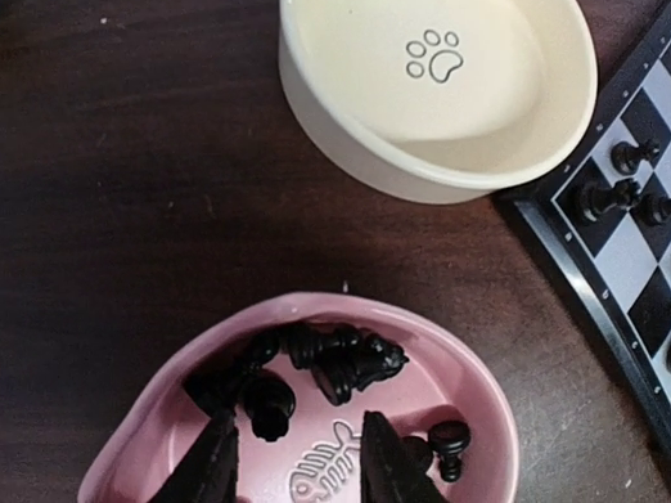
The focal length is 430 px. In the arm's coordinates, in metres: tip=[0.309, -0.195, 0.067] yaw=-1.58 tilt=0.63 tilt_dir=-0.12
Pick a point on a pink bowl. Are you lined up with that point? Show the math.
Pink bowl: at (445, 384)
Going straight down, the gripper lands at: (290, 394)
Error right in the image ≈ 0.055 m
Error up in the image ≈ 0.000 m
Image right, in the arm's axes = (cos(yaw), sin(yaw)) = (cos(-1.58), sin(-1.58)) = (-0.009, -1.000)
Image up, in the arm's axes = (-sin(yaw), cos(yaw)) = (1.000, -0.009)
Move = error right · image right + error up · image up = 0.055 · (-0.009, -1.000) + 0.000 · (1.000, -0.009) = (0.000, -0.055) m
Target = tip + move = (0.309, -0.195) + (0.000, -0.055) = (0.309, -0.250) m
Distance to move = √(0.000² + (-0.055)²) = 0.055 m
Lined up (within 0.02 m)? 0.055 ≥ 0.02, so no
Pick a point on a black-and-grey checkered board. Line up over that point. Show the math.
Black-and-grey checkered board: at (611, 265)
Going straight down, the gripper lands at: (290, 394)
Error right in the image ≈ 0.135 m
Error up in the image ≈ 0.039 m
Image right, in the arm's axes = (cos(yaw), sin(yaw)) = (cos(-1.58), sin(-1.58)) = (-0.009, -1.000)
Image up, in the arm's axes = (-sin(yaw), cos(yaw)) = (1.000, -0.009)
Move = error right · image right + error up · image up = 0.135 · (-0.009, -1.000) + 0.039 · (1.000, -0.009) = (0.038, -0.135) m
Target = tip + move = (0.309, -0.195) + (0.038, -0.135) = (0.347, -0.330) m
Distance to move = √(0.038² + (-0.135)²) = 0.140 m
Already lined up (within 0.02 m)? 0.140 ≥ 0.02, so no
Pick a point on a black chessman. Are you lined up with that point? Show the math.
Black chessman: at (627, 156)
Going straight down, the gripper lands at: (290, 394)
Error right in the image ≈ 0.145 m
Error up in the image ≈ 0.085 m
Image right, in the arm's axes = (cos(yaw), sin(yaw)) = (cos(-1.58), sin(-1.58)) = (-0.009, -1.000)
Image up, in the arm's axes = (-sin(yaw), cos(yaw)) = (1.000, -0.009)
Move = error right · image right + error up · image up = 0.145 · (-0.009, -1.000) + 0.085 · (1.000, -0.009) = (0.084, -0.146) m
Target = tip + move = (0.309, -0.195) + (0.084, -0.146) = (0.393, -0.341) m
Distance to move = √(0.084² + (-0.146)²) = 0.168 m
Lined up (within 0.02 m)? 0.168 ≥ 0.02, so no
